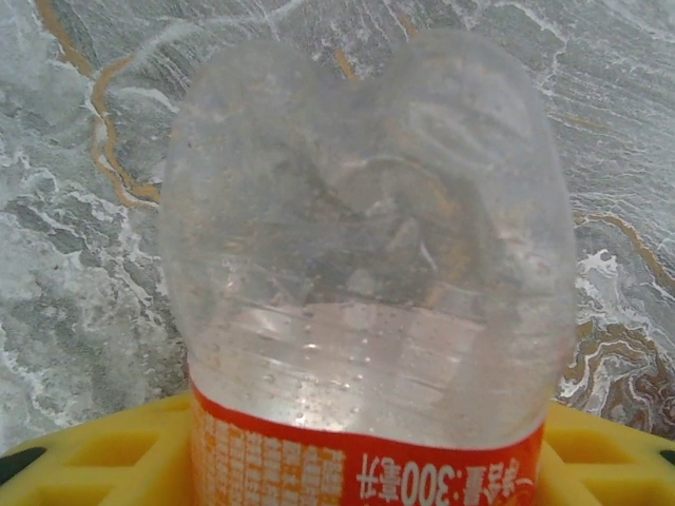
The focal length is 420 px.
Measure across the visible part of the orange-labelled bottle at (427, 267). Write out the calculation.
Physical span: about 10.4 cm
Opposite edges: (166, 267), (574, 267)
Span in the image = 574 - 166 = 408 px
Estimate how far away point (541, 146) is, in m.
0.108
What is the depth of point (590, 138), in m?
0.112
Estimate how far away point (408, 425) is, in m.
0.054
